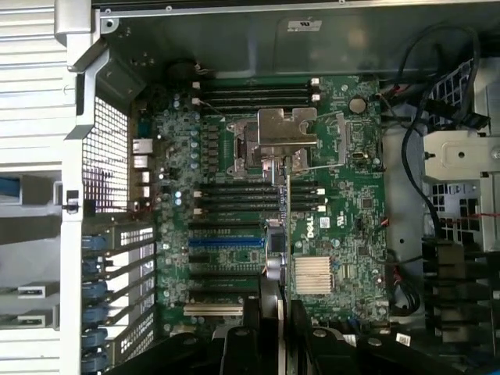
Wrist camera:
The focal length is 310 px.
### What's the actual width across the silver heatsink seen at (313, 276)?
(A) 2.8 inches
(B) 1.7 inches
B

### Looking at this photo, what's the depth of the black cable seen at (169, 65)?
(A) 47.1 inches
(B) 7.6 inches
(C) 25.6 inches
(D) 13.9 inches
D

